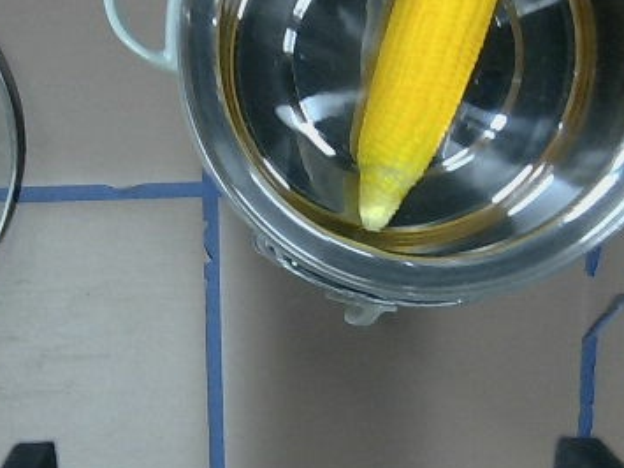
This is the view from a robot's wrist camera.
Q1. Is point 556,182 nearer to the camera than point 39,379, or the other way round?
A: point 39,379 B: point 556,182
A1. B

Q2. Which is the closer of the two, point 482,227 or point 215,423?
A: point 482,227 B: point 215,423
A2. A

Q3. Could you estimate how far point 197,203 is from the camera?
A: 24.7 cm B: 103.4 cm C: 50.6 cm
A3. C

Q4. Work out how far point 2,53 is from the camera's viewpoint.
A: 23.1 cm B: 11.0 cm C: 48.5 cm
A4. C

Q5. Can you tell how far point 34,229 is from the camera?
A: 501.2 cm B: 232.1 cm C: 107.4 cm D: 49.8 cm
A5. D

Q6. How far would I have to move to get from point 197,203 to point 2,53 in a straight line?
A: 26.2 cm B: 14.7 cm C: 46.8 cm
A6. B

